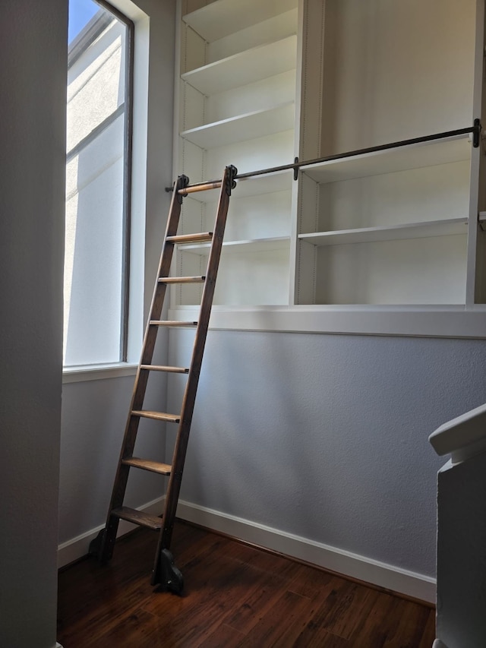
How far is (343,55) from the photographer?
2.35 m

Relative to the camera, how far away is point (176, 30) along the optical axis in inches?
103

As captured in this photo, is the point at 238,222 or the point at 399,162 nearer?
the point at 399,162

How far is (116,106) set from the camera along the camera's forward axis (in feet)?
8.09

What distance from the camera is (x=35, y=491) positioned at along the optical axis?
1.38 meters

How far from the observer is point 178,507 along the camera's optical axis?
8.52 feet

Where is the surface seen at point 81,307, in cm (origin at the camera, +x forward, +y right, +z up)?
(230, -86, 9)

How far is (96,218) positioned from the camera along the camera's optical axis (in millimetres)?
2367

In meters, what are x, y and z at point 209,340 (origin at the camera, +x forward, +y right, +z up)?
(2.47, -0.19, -0.10)

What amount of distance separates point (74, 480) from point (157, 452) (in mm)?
586

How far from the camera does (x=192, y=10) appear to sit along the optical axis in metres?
2.68

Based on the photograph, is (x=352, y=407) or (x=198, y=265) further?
(x=198, y=265)

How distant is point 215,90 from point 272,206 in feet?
2.85

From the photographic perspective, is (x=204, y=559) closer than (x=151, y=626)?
No

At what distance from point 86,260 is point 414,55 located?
1.97 m

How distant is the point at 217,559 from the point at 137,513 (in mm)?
474

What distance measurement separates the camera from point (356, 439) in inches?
79.5

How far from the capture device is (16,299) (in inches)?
51.4

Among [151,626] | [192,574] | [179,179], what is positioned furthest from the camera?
[179,179]

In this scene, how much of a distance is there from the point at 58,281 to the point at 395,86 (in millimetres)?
1906

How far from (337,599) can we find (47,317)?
1.66 m

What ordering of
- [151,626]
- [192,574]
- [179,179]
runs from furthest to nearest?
[179,179] > [192,574] > [151,626]

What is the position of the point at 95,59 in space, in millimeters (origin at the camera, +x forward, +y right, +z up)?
(2334, -799, 1430)
